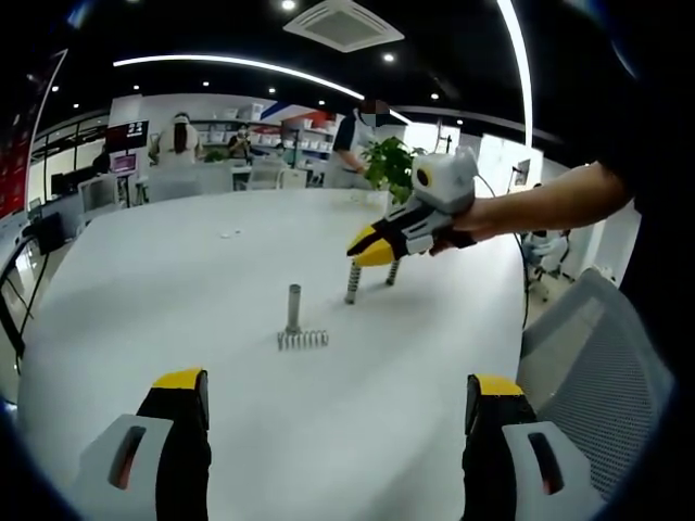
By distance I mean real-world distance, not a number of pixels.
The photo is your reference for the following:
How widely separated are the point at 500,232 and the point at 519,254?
75.1cm

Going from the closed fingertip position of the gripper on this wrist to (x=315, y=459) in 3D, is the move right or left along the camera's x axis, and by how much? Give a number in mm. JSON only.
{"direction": "left", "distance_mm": 24}

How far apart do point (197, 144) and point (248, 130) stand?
3.013 meters

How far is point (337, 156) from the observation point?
1531 mm

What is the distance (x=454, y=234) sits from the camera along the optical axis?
11.61 inches

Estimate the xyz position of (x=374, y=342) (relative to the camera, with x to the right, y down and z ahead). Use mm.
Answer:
(34, 83, 249)

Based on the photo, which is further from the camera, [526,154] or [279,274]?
[526,154]

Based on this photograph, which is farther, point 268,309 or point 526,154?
point 526,154

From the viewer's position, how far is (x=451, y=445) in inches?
5.27

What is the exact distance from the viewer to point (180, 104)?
2.910m

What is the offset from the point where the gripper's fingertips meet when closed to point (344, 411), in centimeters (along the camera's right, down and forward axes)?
(-0.3, 6.0, 4.9)

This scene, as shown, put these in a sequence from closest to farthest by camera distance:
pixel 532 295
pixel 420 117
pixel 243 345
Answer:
pixel 243 345 → pixel 532 295 → pixel 420 117

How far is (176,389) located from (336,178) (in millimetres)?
1689

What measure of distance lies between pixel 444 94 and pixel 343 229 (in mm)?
4870

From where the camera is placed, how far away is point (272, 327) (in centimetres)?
24.6

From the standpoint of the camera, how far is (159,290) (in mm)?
254

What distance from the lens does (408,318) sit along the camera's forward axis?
11.74 inches

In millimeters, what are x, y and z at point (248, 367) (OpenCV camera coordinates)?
(-90, 92, 189)

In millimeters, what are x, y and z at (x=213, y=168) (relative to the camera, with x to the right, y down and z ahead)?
(-651, -502, 935)

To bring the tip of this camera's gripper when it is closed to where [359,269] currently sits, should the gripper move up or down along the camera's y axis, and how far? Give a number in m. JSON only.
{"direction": "up", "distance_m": 0.058}

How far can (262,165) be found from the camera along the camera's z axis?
8.606 ft

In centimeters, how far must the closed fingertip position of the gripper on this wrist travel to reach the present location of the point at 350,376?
9.5

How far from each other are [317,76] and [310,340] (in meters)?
5.229

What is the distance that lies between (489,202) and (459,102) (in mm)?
5146

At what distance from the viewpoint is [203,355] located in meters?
0.185

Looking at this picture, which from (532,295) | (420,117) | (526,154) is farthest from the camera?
(420,117)
